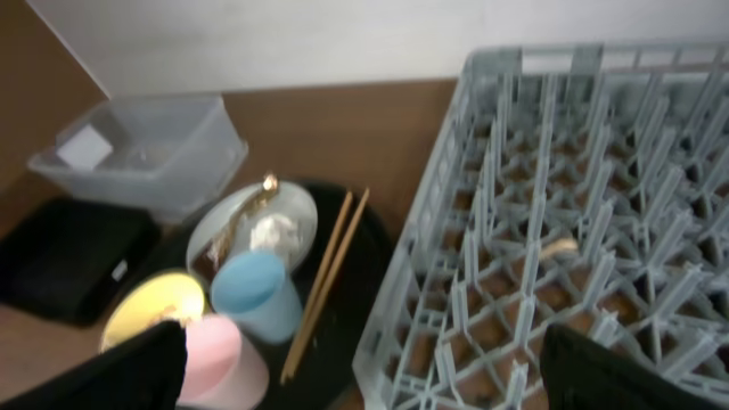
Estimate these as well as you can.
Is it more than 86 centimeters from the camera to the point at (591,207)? no
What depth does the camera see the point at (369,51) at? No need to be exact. 69 centimeters
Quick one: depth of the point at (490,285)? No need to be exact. 38 centimeters
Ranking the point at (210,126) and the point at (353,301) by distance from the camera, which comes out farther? the point at (210,126)
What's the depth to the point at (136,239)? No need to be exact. 53 centimeters
